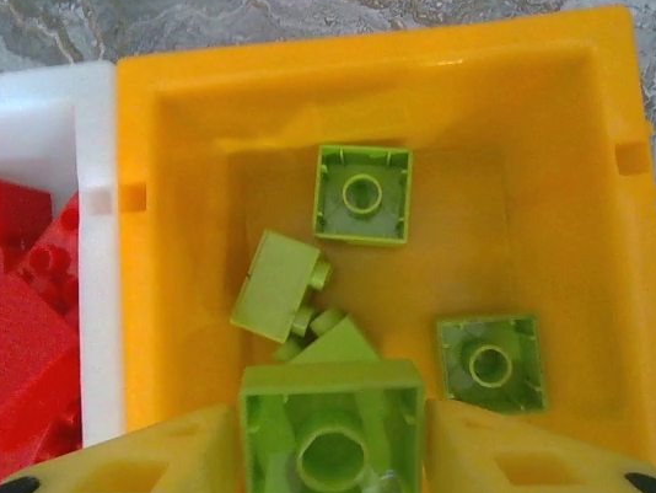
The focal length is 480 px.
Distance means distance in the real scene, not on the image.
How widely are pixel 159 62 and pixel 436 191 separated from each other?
0.349 ft

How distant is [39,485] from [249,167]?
135mm

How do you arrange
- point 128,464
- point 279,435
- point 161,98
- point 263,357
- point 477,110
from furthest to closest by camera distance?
point 263,357 > point 477,110 > point 161,98 > point 279,435 > point 128,464

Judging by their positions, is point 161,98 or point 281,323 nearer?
point 161,98

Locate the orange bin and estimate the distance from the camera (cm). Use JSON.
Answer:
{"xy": [361, 65], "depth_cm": 11.0}

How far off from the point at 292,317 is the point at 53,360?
6.9 cm

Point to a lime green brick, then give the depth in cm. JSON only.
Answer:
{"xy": [331, 440], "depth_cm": 9.3}

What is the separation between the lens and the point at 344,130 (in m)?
0.15

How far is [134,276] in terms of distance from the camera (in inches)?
4.33

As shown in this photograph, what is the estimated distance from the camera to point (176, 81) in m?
0.11

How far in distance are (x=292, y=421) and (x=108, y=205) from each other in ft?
0.22

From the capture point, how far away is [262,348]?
0.18 m

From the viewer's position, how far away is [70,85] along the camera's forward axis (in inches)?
4.56

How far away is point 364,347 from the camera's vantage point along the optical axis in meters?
0.15

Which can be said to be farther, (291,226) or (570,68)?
(291,226)

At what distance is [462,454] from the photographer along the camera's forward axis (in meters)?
0.07

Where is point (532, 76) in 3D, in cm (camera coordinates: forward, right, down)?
(11.5, 4.9, -4.1)

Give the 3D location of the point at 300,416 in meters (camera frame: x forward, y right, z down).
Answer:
(0.092, -0.005, 0.032)

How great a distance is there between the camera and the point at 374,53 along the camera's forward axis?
0.359ft
